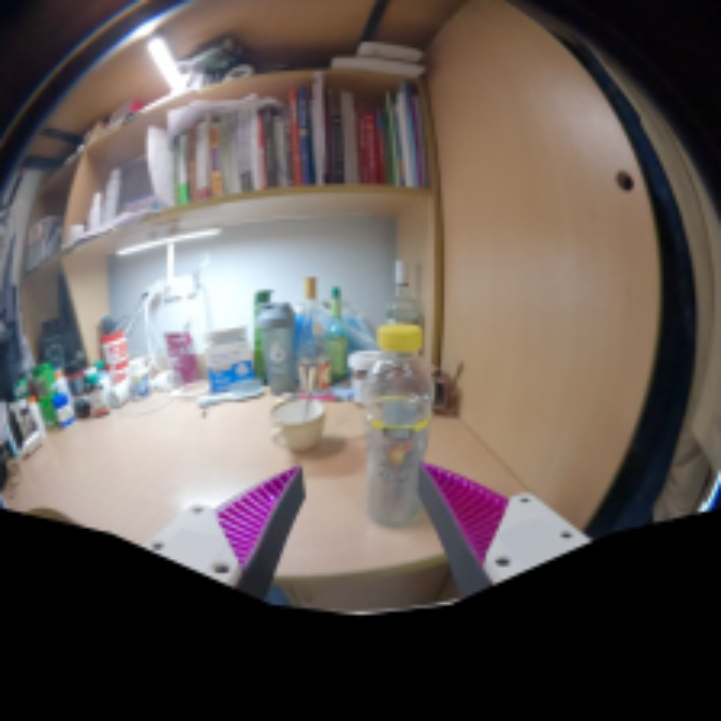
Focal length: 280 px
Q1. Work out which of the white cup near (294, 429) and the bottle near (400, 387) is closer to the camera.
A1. The bottle.

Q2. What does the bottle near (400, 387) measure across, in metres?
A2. 0.05 m.

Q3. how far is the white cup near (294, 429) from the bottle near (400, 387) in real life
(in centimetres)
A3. 23 cm.

